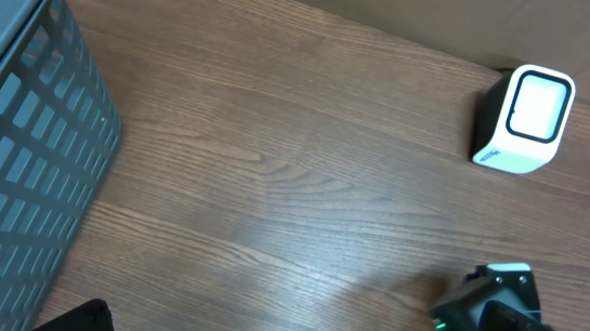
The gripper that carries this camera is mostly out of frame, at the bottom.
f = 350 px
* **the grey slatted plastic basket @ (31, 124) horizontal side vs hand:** Left
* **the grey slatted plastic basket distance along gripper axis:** 17.9 centimetres
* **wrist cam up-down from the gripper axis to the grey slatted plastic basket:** 0.7 centimetres up
